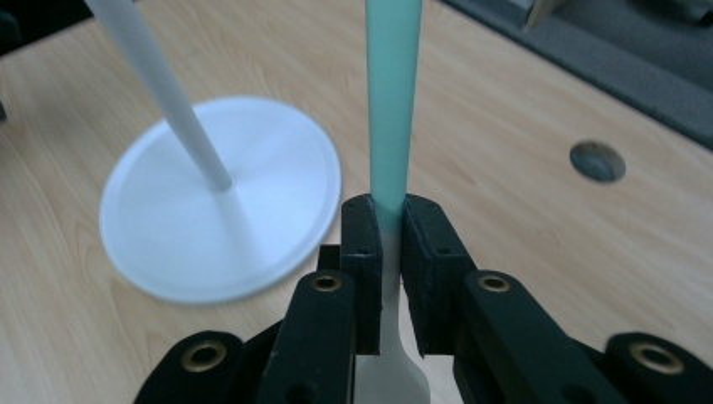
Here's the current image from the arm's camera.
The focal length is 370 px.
> Tell me the distance from the viewpoint to the spot seen at (394, 118). Roughly is fine. Answer in a sentence.
The camera sees the spot seen at (394, 118) at a depth of 0.08 meters.
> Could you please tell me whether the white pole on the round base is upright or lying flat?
The white pole is standing upright.
> please estimate depth for point (710, 101)
Roughly is fine. Answer in a sentence.
Point (710, 101) is at a depth of 1.17 meters.
> Depth estimate for point (182, 275), please. Roughly is fine. Answer in a sentence.
The camera sees point (182, 275) at a depth of 0.28 meters.
> Please report the distance between the lens and point (550, 154). Roughly is fine. Answer in a sentence.
Point (550, 154) has a depth from the camera of 0.34 meters.
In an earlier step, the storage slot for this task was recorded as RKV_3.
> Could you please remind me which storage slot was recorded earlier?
Slot RKV_3
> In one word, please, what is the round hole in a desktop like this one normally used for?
Cables
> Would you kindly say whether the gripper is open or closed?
Closed around an object
